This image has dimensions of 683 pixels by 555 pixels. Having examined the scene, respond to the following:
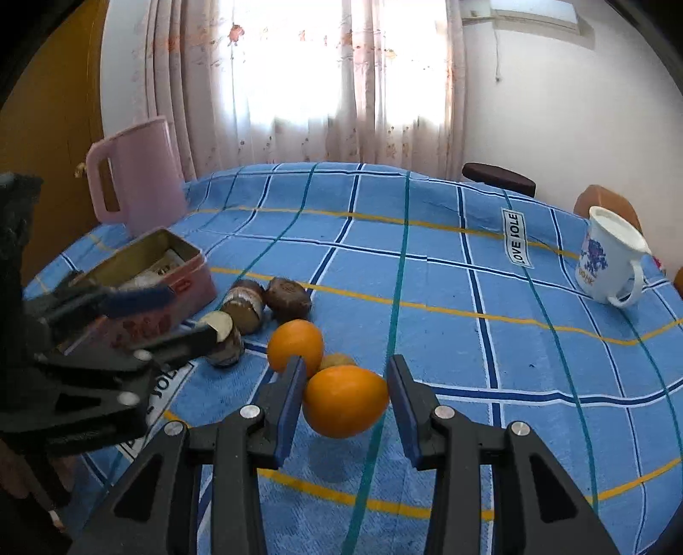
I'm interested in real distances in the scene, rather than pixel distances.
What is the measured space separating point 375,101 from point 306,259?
1.449 metres

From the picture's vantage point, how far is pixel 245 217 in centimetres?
38.2

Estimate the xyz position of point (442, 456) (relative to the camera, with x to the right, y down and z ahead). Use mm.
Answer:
(28, 46, 60)

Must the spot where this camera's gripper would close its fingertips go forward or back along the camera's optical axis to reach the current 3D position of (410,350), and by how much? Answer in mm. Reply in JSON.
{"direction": "forward", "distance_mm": 52}

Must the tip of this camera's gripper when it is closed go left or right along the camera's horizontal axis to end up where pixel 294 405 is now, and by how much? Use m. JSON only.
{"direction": "left", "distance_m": 0.019}

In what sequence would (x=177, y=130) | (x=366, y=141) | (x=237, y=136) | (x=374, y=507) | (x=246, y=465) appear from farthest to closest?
(x=366, y=141), (x=237, y=136), (x=177, y=130), (x=374, y=507), (x=246, y=465)

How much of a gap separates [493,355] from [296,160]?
1265mm

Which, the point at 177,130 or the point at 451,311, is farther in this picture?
the point at 177,130

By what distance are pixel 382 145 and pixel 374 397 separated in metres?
1.676

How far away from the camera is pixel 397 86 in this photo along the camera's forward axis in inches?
50.18

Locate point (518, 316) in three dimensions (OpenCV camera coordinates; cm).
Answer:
(15.8, 2.0, 20.0)

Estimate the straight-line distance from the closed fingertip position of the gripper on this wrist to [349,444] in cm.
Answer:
4.8

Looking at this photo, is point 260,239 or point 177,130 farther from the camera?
point 177,130

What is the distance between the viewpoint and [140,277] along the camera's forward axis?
264 millimetres

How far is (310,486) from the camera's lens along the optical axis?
0.361 ft

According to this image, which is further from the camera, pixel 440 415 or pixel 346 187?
pixel 346 187

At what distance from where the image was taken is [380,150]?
57.41 inches

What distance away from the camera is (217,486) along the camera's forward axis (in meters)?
0.043

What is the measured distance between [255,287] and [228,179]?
350mm

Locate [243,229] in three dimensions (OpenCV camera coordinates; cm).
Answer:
(-14.4, -9.2, 34.9)

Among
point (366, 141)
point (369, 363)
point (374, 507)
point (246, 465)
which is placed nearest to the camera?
point (246, 465)

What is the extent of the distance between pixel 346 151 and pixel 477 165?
1135mm

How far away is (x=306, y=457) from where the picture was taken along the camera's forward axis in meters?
0.124

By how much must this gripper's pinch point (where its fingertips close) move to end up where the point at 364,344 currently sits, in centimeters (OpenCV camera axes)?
(1.4, 0.0, 5.9)

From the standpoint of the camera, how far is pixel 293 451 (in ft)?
0.414

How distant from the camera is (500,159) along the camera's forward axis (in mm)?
1812

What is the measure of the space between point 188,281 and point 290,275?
100 millimetres
